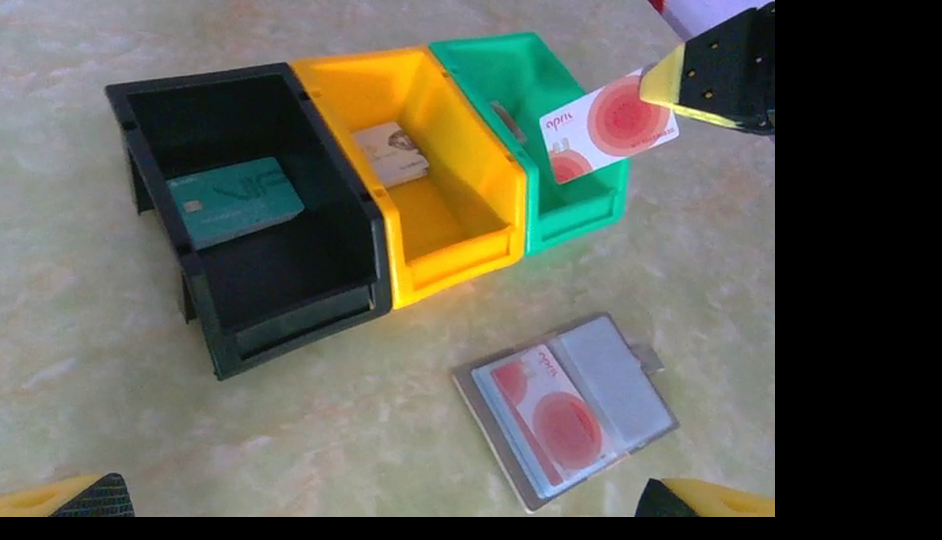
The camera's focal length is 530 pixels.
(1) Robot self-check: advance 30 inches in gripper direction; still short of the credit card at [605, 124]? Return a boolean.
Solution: False
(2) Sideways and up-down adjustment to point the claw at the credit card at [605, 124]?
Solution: Right 5.9 inches; up 0.3 inches
